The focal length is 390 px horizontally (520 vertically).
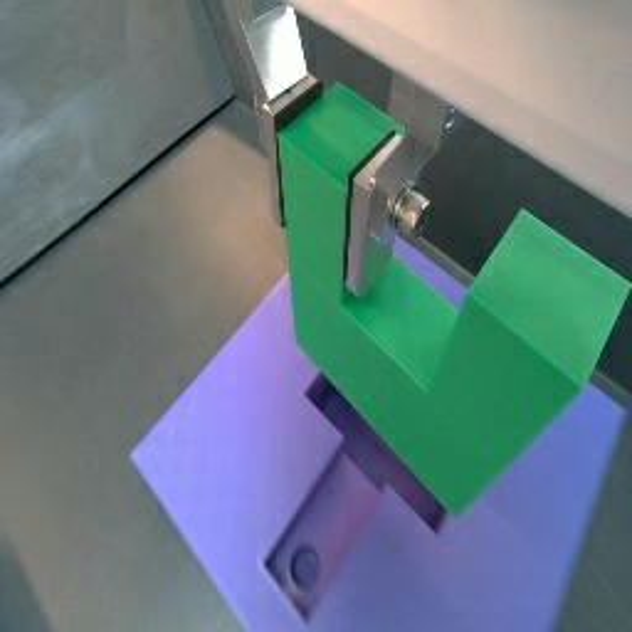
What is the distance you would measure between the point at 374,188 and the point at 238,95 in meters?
0.44

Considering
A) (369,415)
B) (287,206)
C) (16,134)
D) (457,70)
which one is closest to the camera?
(457,70)

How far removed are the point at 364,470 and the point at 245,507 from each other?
9.1cm

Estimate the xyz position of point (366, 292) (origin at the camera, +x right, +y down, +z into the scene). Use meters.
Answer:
(0.024, -0.007, 0.159)

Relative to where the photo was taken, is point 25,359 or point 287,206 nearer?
point 287,206

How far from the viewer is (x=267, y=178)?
0.43m

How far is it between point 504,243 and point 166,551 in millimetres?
266

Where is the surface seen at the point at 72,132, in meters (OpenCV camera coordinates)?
(-0.247, -0.144, 0.400)

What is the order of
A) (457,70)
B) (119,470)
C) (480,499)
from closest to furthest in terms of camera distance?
(457,70)
(480,499)
(119,470)

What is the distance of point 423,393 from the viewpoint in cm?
14.3

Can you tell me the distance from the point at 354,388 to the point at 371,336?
4.0 centimetres

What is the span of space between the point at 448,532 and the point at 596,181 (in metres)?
0.20

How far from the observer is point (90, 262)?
1.259ft

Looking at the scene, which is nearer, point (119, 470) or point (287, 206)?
point (287, 206)

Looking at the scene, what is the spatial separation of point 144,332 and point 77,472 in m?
0.10

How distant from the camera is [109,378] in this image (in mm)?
328

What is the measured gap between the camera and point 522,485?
231mm

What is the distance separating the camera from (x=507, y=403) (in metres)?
0.11

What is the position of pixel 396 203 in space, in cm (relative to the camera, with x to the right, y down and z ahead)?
(2.5, -2.4, 11.1)

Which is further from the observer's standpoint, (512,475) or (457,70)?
(512,475)

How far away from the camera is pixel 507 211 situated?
33.4cm

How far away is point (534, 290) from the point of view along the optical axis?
99 mm

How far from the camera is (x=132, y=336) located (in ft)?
1.13
